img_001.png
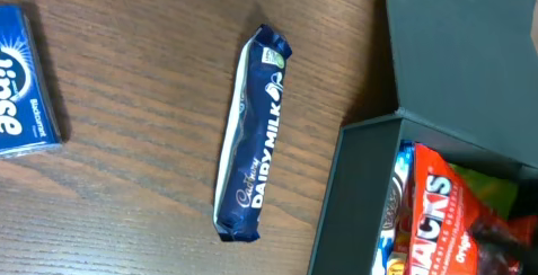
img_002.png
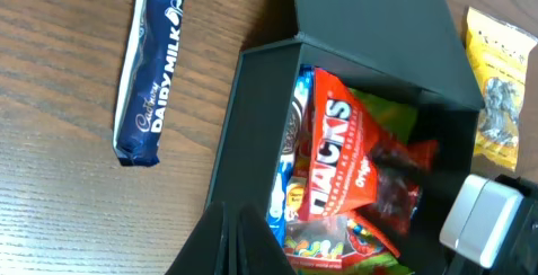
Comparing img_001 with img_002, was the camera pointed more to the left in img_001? yes
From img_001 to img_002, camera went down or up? down
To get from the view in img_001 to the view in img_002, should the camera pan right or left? right
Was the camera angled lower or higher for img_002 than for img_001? lower
